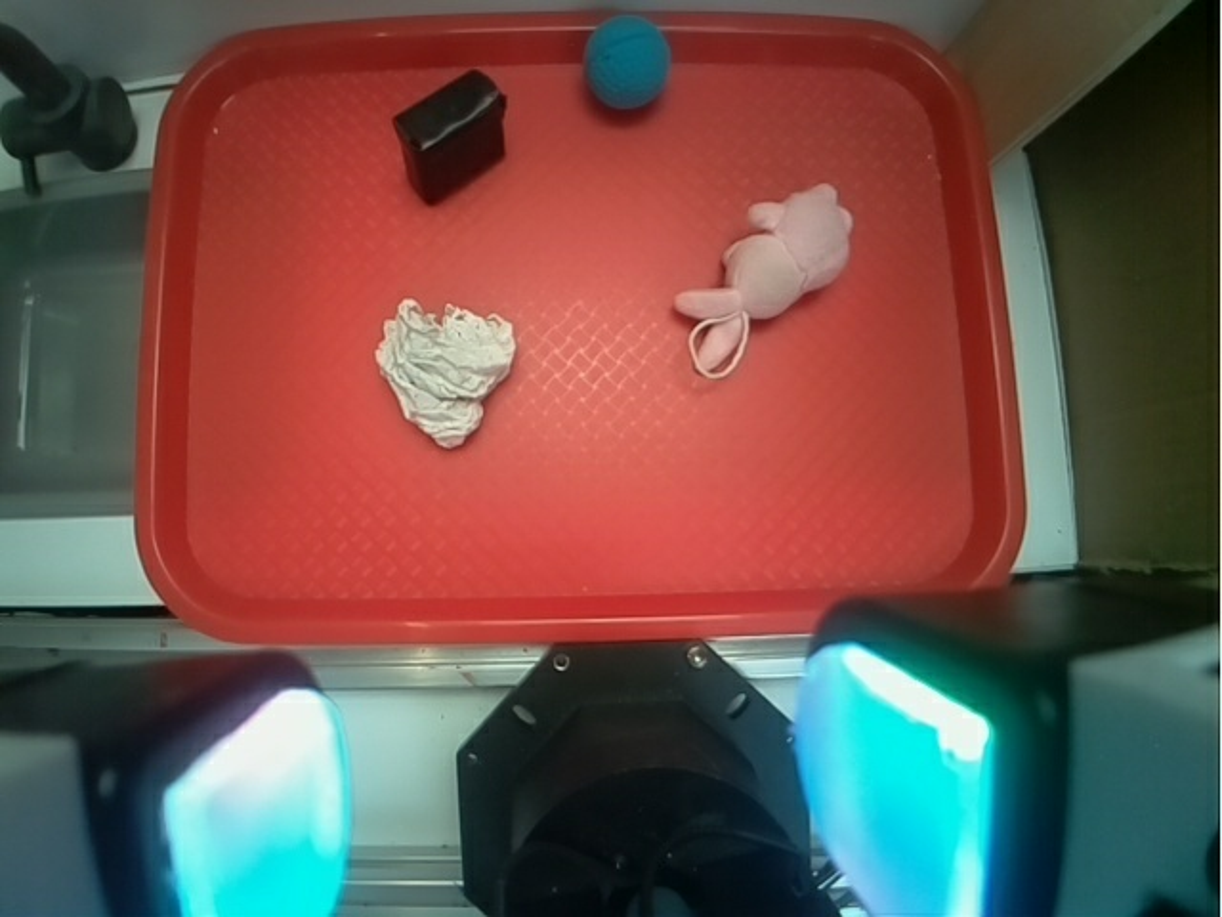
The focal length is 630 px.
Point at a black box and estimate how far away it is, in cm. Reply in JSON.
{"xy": [449, 132], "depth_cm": 26.5}
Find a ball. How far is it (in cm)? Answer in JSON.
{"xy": [629, 63], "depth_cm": 27.9}
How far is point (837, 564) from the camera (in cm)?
29.4
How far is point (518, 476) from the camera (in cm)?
29.4
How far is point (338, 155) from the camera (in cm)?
30.5
